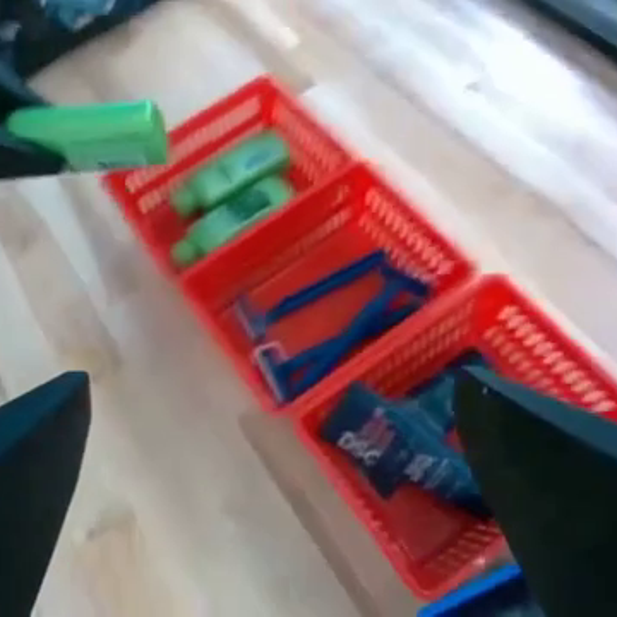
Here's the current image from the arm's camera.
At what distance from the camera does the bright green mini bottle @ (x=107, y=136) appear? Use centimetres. Maybe 26.6 centimetres.
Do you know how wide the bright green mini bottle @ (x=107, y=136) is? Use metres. Something like 0.030 metres.
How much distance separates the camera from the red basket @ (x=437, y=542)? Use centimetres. That's 32.1 centimetres.
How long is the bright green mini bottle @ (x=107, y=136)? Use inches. around 2.7 inches
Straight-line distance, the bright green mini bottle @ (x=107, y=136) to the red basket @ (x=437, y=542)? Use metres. That's roughly 0.288 metres.
